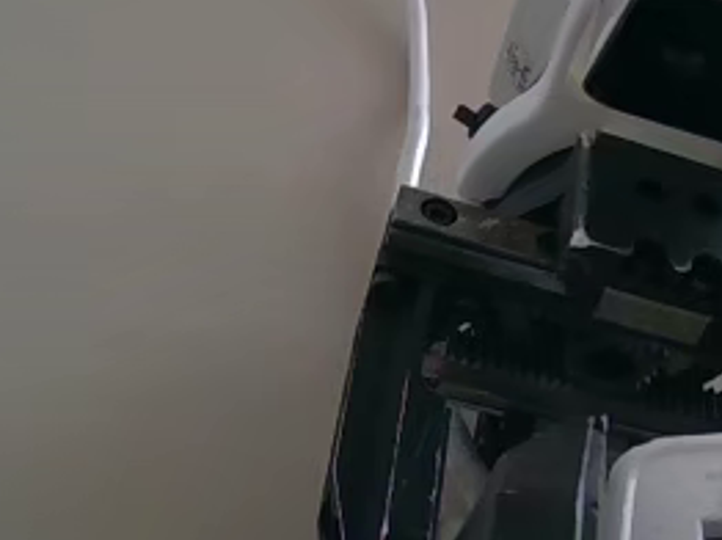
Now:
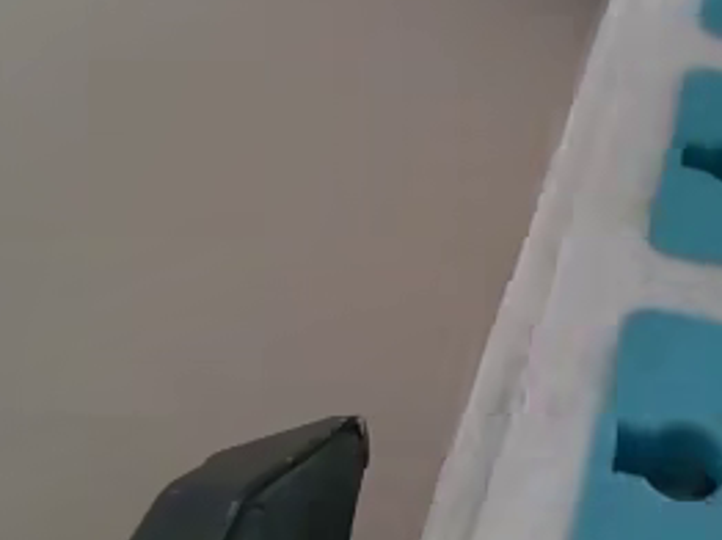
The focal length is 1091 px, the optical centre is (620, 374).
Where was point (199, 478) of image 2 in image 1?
on the gripper
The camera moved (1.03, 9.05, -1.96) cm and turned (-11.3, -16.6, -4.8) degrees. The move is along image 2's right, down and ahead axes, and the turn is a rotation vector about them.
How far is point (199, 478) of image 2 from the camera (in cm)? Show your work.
Match in image 1: it moves with the camera, so can't triangulate
Estimated depth ≈ 8.0 cm
